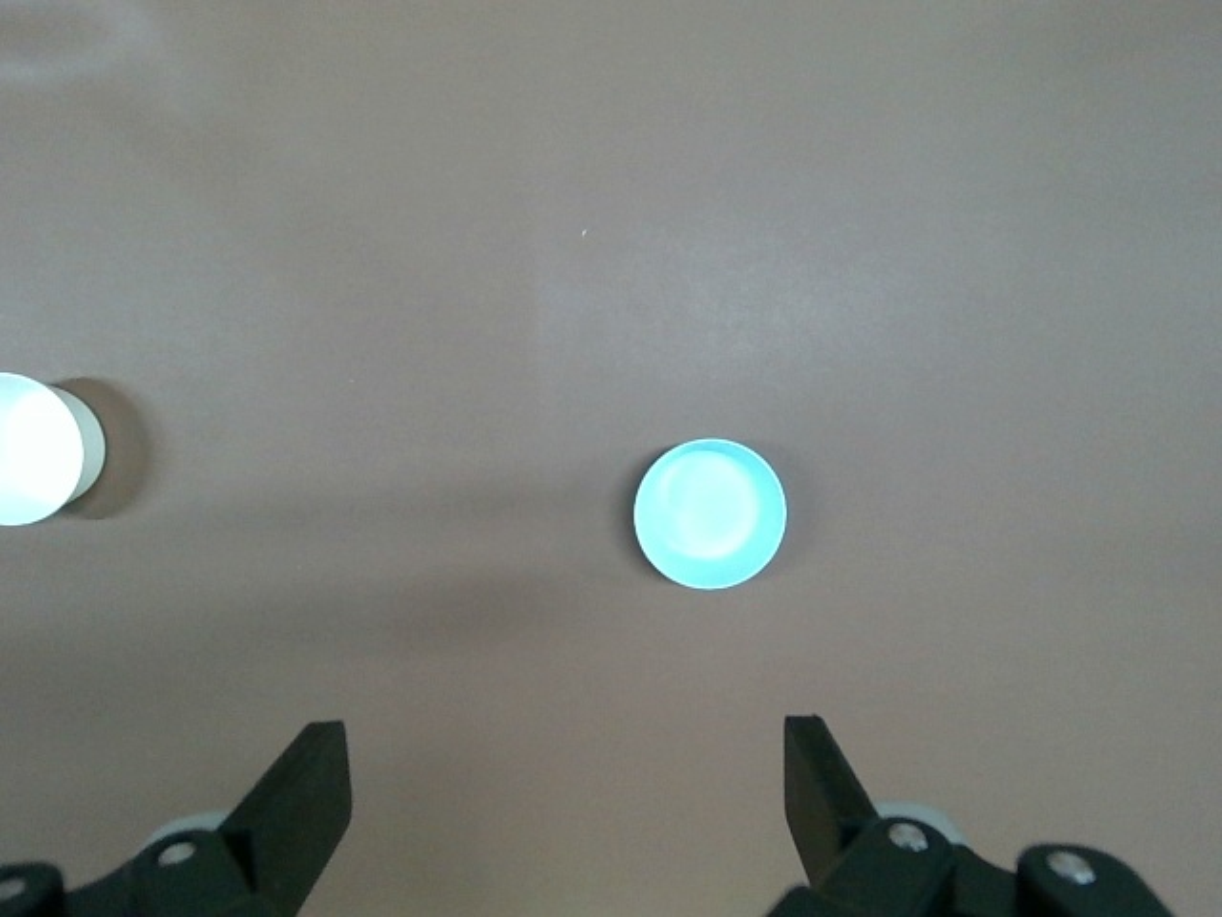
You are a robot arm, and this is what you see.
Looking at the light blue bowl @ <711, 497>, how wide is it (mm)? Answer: Somewhere near 121 millimeters.
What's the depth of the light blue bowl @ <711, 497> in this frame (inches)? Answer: The camera is 24.0 inches from the light blue bowl @ <711, 497>.
